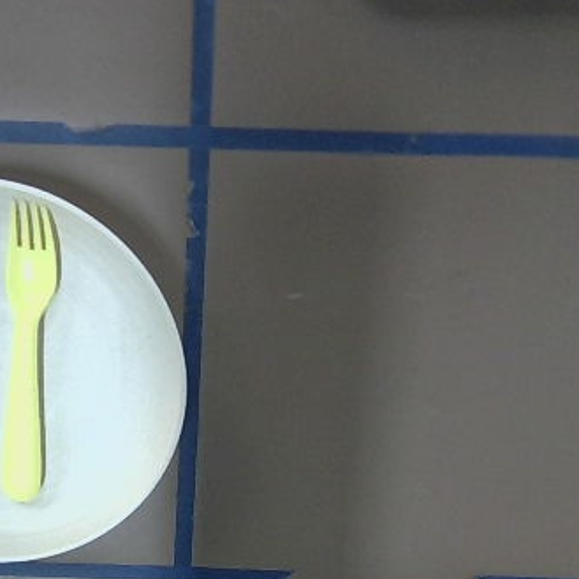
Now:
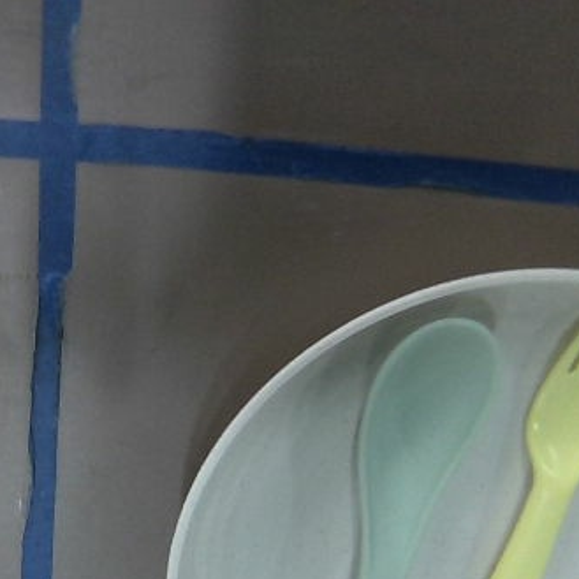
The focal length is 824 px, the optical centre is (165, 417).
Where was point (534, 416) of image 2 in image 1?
[5, 275]
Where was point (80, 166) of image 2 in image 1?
out of view
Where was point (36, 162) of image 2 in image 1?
out of view
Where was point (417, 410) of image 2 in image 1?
out of view
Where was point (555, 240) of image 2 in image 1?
out of view
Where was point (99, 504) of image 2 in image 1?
out of view
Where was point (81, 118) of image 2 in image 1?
out of view
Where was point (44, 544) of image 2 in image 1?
out of view
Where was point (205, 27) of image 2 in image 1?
out of view
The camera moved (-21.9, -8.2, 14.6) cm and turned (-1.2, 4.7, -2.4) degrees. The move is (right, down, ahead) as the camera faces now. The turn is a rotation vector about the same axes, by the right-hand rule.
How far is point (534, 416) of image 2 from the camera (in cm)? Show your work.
Match in image 1: (5, 275)
Lens distortion: small
With the camera's turn undone = (5, 275) rotated by (1.2, -4.7, 2.4) degrees = (-61, 246)
Shift in x = -61 - 534 = -595 px
Pixels from centre = -61 - 165 = -226 px
Depth = (focal length * move right - pixels from centre * move ahead) / shift = (824 * (-21.9) - (-226) * 14.6) / (-595) = (-18045.6 - (-3299.6)) / (-595) = -14746 / (-595) = 24.8 cm
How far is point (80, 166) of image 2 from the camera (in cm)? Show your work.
Match in image 1: out of view, so can't triangulate
Depth by eye: about 22.4 cm
